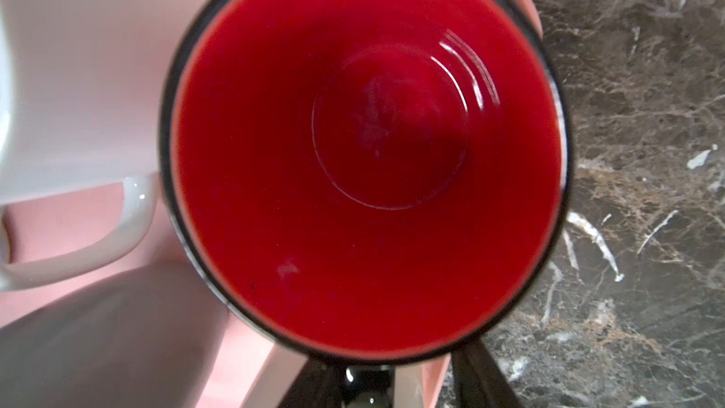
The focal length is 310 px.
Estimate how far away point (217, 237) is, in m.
0.074
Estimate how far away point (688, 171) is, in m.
0.152
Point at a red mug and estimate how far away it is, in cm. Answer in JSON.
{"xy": [365, 146], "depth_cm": 14.2}
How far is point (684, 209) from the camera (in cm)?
15.7
